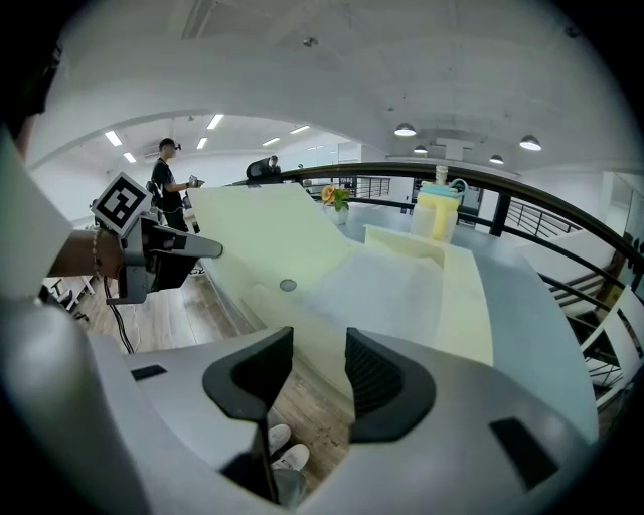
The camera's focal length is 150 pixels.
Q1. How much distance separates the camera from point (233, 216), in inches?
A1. 9.9 inches

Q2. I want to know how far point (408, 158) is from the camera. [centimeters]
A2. 519.4 centimeters

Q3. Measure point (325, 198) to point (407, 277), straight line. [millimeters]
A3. 377 millimeters

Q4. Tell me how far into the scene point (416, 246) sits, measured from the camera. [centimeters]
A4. 29.3 centimeters

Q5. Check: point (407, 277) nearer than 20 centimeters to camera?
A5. no

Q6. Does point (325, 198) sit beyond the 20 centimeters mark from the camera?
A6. yes

